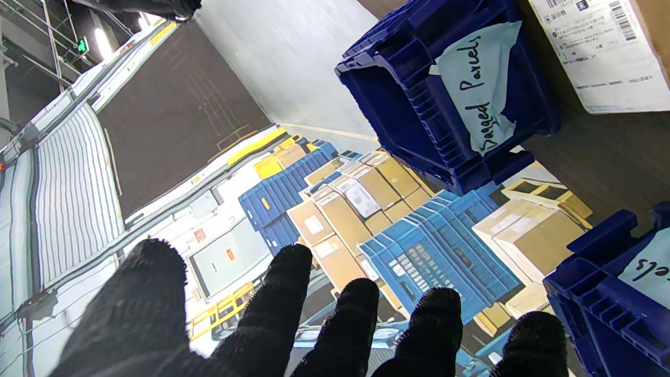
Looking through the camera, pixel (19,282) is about 0.71 meters away.
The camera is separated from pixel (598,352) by 0.36 meters.
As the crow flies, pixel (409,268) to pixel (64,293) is 0.70 meters.
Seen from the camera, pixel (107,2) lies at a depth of 0.16 meters.
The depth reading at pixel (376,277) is 0.54 meters.
